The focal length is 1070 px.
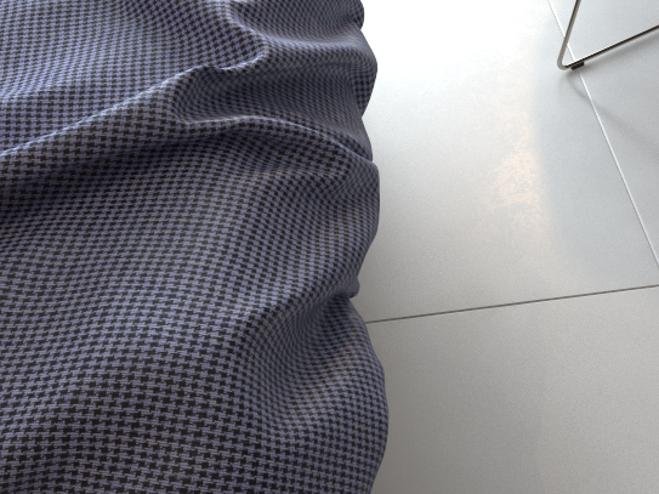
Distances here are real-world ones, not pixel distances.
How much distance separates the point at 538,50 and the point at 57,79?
45.3 inches

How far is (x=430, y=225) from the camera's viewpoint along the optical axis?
185cm

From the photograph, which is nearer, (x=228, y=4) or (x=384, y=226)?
(x=228, y=4)

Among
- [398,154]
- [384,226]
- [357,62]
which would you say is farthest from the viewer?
[398,154]

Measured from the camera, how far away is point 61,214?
3.93ft

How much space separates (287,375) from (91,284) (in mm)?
219

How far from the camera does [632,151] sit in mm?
1942

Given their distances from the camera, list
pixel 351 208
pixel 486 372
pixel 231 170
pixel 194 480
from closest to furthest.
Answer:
pixel 194 480, pixel 231 170, pixel 351 208, pixel 486 372

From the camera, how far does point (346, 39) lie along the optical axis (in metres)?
1.53

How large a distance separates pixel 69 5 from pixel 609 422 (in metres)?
0.95

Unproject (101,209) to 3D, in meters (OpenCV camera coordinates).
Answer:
(-0.24, -0.04, 1.19)

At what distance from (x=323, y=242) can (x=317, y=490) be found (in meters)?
0.29

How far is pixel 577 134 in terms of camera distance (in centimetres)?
198

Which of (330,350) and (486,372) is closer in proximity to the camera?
(330,350)

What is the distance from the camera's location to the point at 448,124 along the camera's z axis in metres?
2.03

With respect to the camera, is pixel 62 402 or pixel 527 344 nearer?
pixel 62 402

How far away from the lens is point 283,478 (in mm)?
1048

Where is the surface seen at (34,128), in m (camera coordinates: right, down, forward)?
(-0.34, -0.14, 1.29)

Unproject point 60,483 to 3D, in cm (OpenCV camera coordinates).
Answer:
(-24, 21, 104)

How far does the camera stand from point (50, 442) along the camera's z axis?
102 centimetres

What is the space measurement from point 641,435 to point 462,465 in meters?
0.26

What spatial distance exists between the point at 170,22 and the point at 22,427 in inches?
22.1

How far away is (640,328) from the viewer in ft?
5.46
